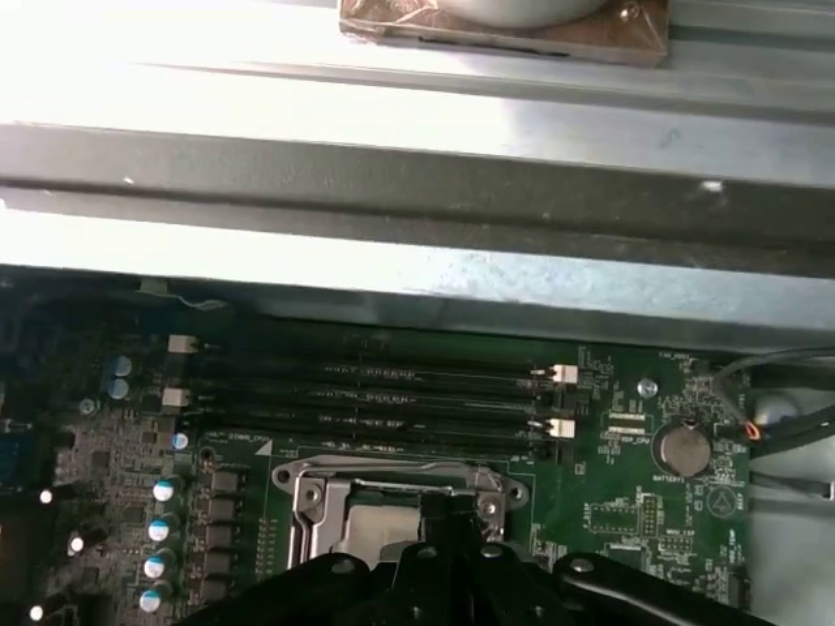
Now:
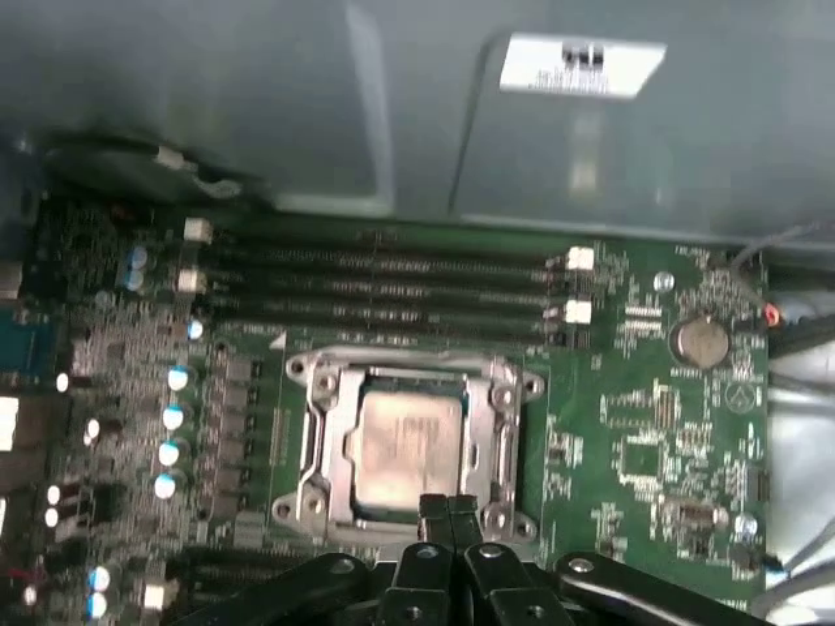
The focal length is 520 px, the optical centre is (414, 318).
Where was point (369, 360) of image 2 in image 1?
[355, 469]
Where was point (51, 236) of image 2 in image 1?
[34, 342]
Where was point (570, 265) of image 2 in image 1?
[555, 378]
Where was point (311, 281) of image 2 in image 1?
[297, 387]
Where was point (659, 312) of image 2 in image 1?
[642, 417]
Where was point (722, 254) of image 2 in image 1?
[705, 363]
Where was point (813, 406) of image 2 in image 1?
[793, 504]
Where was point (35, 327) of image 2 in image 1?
[19, 436]
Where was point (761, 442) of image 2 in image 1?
[742, 548]
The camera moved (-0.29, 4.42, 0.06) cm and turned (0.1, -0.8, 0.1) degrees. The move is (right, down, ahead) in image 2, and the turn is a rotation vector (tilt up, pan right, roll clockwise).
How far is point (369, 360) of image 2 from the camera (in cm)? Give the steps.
Match in image 1: (355, 469)
Lens distortion: small
Without the rotation = (355, 469) rotated by (-0.1, 0.8, -0.1) degrees = (363, 470)
Shift in y = 470 - 360 = 110 px
Pixels from centre = 470 - 318 = 152 px
Depth = (focal length * move down - pixels from centre * move ahead) / shift = (520 * 4.42 - 152 * 0.06) / 110 = (2298.4 - 9.12) / 110 = 2289.28 / 110 = 20.8 cm
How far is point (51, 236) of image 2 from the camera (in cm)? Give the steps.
Match in image 1: (34, 342)
Lens distortion: small
Without the rotation = (34, 342) rotated by (-0.1, 0.8, -0.1) degrees = (45, 343)
Shift in y = 343 - 236 = 107 px
Pixels from centre = 343 - 318 = 25 px
Depth = (focal length * move down - pixels from centre * move ahead) / shift = (520 * 4.42 - 25 * 0.06) / 107 = (2298.4 - 1.5) / 107 = 2296.9 / 107 = 21.5 cm
